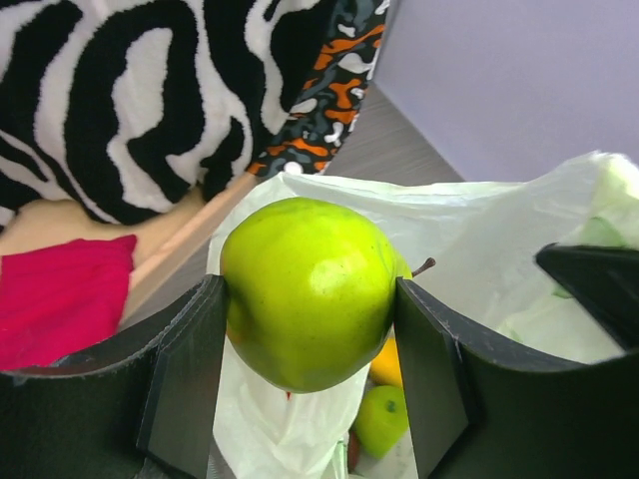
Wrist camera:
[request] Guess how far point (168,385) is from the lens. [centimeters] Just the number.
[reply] 8.5
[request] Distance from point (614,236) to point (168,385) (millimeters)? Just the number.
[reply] 220
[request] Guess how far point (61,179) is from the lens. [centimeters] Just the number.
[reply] 48.4
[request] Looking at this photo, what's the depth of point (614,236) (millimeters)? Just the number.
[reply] 199
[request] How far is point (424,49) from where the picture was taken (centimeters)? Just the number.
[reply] 78.1
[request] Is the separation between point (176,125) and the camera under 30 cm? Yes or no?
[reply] no
